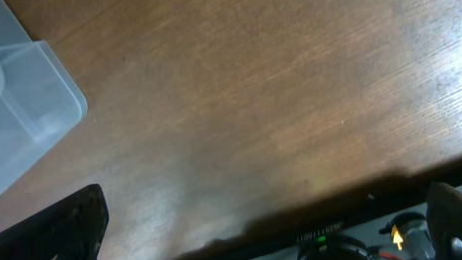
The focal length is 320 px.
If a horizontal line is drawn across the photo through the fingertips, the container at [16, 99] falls above it.
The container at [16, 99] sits 12 inches from the gripper's fingertips.
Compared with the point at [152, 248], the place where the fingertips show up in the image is higher.
